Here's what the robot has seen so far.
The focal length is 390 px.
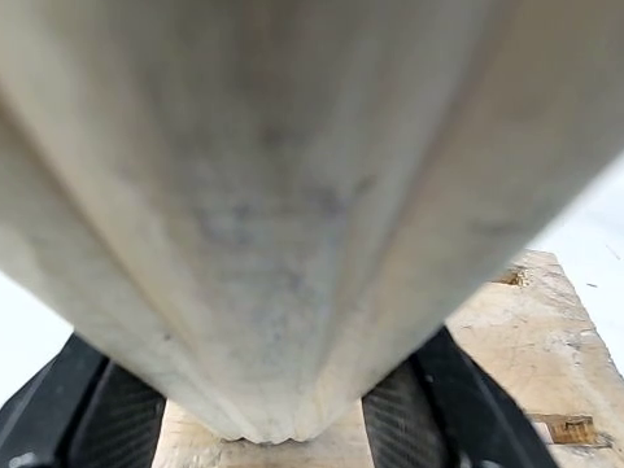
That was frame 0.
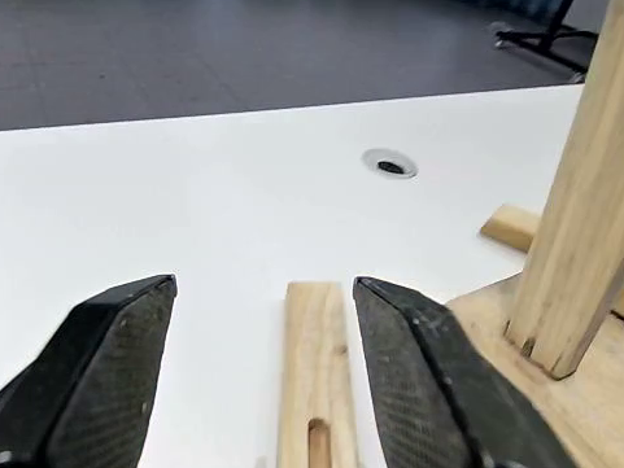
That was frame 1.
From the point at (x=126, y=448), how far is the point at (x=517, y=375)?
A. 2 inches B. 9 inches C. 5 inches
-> B. 9 inches
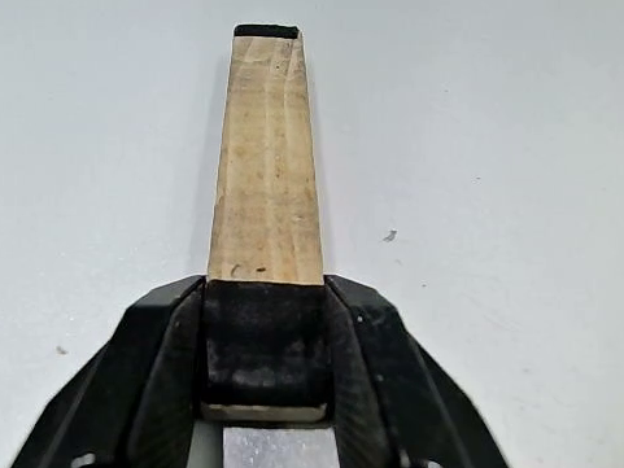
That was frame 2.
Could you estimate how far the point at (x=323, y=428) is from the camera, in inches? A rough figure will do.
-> 3 inches
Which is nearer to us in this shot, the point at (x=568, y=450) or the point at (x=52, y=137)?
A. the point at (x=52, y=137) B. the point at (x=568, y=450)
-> B. the point at (x=568, y=450)
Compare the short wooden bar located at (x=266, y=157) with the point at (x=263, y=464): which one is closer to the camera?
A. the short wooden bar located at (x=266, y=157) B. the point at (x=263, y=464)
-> B. the point at (x=263, y=464)
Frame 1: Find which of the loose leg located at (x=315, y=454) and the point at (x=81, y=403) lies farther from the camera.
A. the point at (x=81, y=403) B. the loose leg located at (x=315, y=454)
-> B. the loose leg located at (x=315, y=454)
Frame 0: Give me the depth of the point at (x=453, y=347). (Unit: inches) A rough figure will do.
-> 3 inches
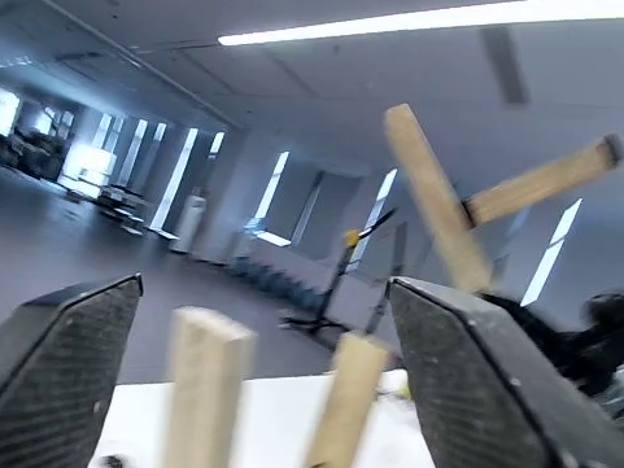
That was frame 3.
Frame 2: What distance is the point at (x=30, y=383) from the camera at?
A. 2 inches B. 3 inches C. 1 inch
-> B. 3 inches
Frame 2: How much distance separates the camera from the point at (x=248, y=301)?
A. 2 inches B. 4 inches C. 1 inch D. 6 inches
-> B. 4 inches
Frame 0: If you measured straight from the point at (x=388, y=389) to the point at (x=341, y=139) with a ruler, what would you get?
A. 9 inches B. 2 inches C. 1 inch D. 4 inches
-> B. 2 inches
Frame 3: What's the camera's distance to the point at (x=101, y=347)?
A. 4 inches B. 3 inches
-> B. 3 inches
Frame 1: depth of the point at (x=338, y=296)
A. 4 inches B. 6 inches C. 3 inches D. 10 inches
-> D. 10 inches
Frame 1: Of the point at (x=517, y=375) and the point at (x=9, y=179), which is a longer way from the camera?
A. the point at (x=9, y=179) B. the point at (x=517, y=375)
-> A. the point at (x=9, y=179)
